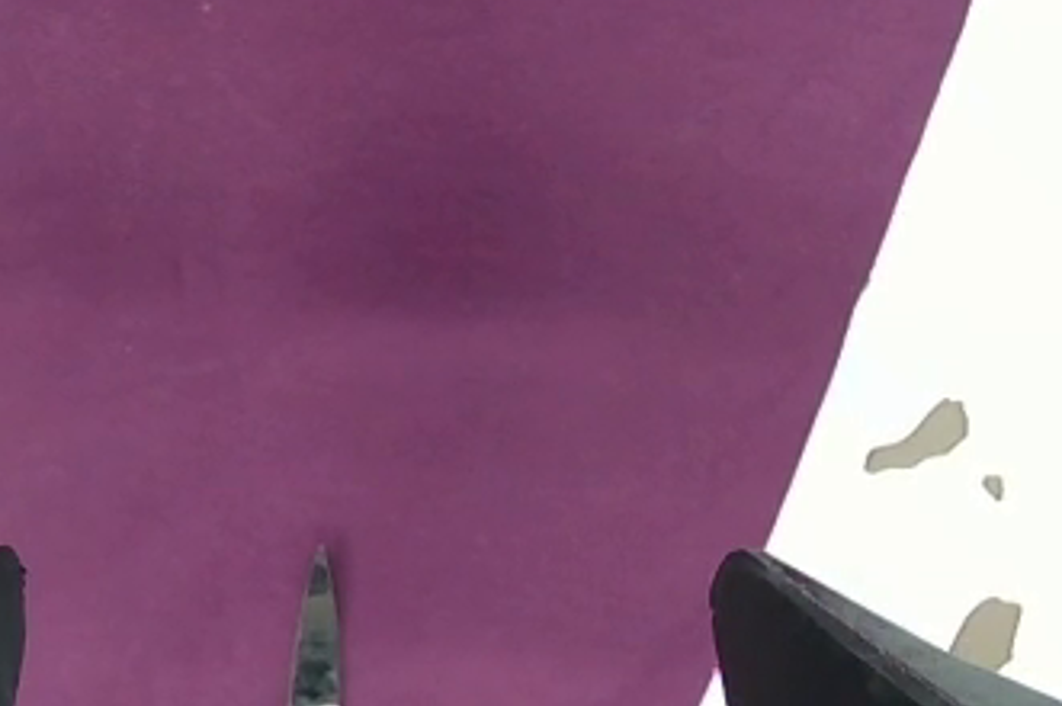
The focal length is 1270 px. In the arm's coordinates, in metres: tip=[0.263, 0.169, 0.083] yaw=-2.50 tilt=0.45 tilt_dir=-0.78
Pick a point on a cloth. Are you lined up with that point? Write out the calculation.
Cloth: at (165, 120)
Going straight down, the gripper lands at: (401, 357)
Error right in the picture ~ -0.037 m
Error up in the picture ~ 0.040 m
Picture right, in the arm's axes = (cos(yaw), sin(yaw)) = (cos(-2.50), sin(-2.50)) = (-0.801, -0.598)
Picture up, in the arm's axes = (-sin(yaw), cos(yaw)) = (0.598, -0.801)
Move = error right * picture right + error up * picture up = -0.037 * (-0.801, -0.598) + 0.040 * (0.598, -0.801) = (0.054, -0.010) m
Target = tip + move = (0.263, 0.169) + (0.054, -0.010) = (0.317, 0.159) m
Length of the move = sqrt(0.054**2 + (-0.010)**2) = 0.055 m
Lined up (within 0.02 m)? 0.055 >= 0.02, so no
